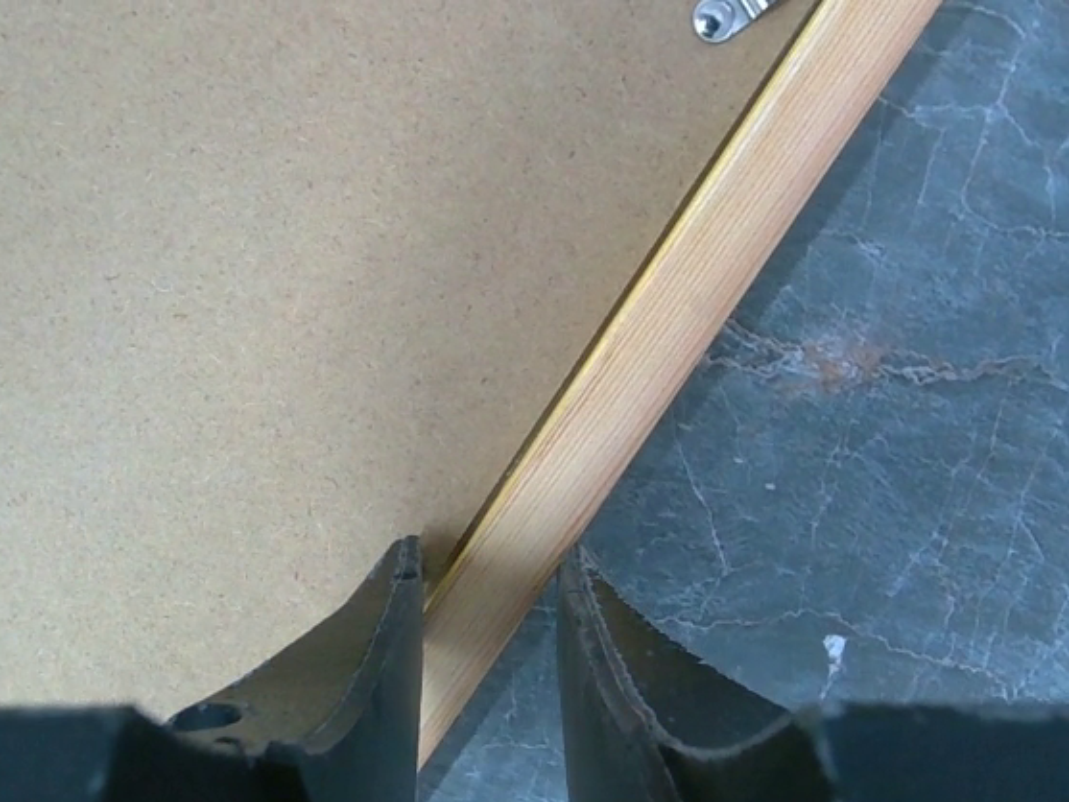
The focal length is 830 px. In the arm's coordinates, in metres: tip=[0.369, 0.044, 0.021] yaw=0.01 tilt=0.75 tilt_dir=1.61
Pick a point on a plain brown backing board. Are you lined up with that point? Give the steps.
Plain brown backing board: pixel (162, 269)
Spot straight below the gripper: (495, 552)
Error right in the picture: about -0.061 m
Error up in the picture: about 0.053 m
Picture right, in the arm's axes = (cos(yaw), sin(yaw)) = (cos(0.01), sin(0.01)) = (1.000, 0.010)
Picture up, in the arm's axes = (-sin(yaw), cos(yaw)) = (-0.010, 1.000)
Move = error right * picture right + error up * picture up = -0.061 * (1.000, 0.010) + 0.053 * (-0.010, 1.000) = (-0.062, 0.052) m
Goal = tip + move = (0.369, 0.044) + (-0.062, 0.052) = (0.307, 0.096) m
Distance to move = sqrt((-0.062)^2 + 0.052^2) = 0.081 m
Lined up (within 0.02 m)? 0.081 >= 0.02, so no
